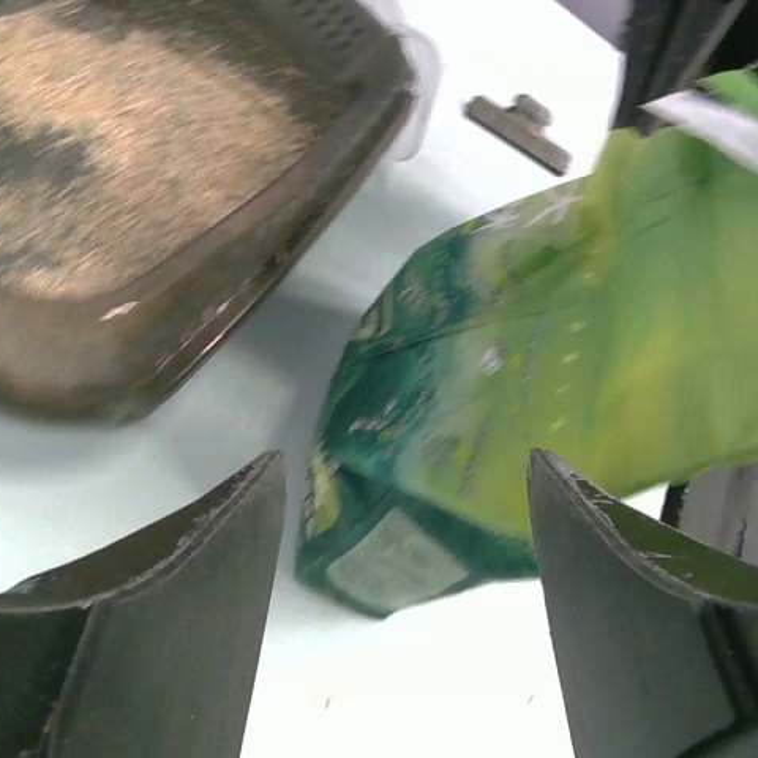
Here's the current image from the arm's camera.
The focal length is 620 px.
Input: how far left or right do the fingers have to go to be in line with the tray at x=296, y=237
Output: Looks like 62 mm to the left.
Input: What is the projected distance from the fingertips to the tray at x=296, y=237 along the approach direction?
Output: 200 mm more.
